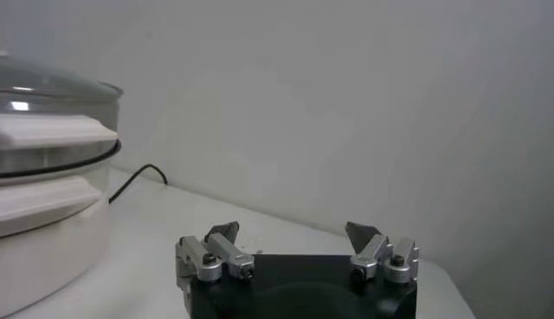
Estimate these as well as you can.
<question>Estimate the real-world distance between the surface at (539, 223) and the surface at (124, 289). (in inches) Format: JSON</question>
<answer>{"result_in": 26.8}</answer>
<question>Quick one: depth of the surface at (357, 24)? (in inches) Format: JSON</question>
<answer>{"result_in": 20.7}</answer>
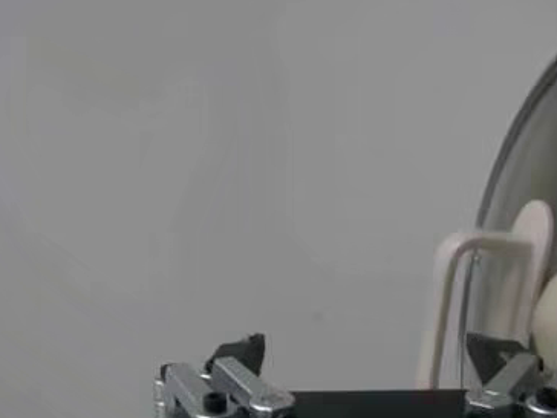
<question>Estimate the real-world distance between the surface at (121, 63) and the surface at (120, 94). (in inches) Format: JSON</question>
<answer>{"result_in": 1.4}</answer>
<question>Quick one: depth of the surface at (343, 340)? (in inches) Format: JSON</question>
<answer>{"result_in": 23.4}</answer>
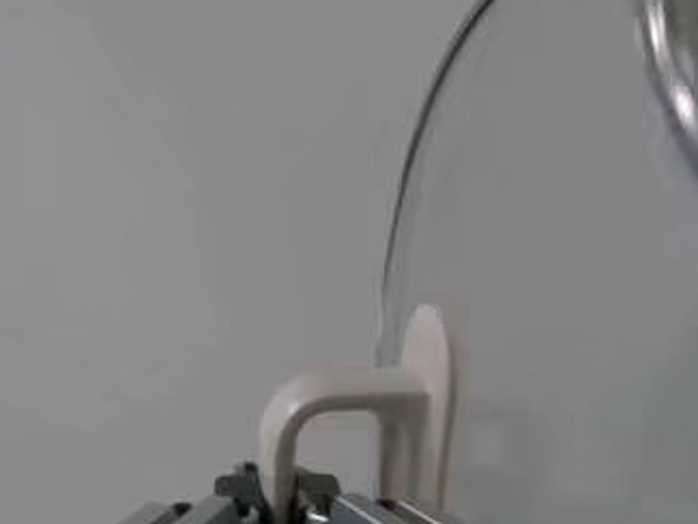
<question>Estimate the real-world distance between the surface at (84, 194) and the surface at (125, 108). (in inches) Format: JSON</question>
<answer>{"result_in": 3.1}</answer>
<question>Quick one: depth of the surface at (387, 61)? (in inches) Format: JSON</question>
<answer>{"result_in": 22.7}</answer>
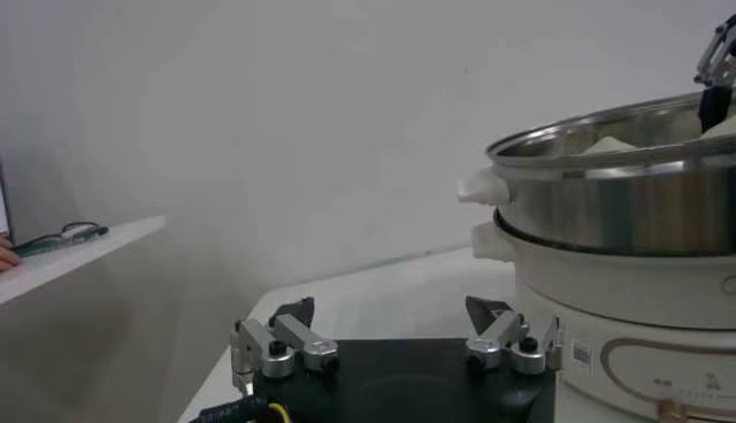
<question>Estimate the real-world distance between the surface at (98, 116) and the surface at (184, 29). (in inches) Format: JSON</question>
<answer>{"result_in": 9.5}</answer>
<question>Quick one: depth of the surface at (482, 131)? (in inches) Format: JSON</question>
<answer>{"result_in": 27.7}</answer>
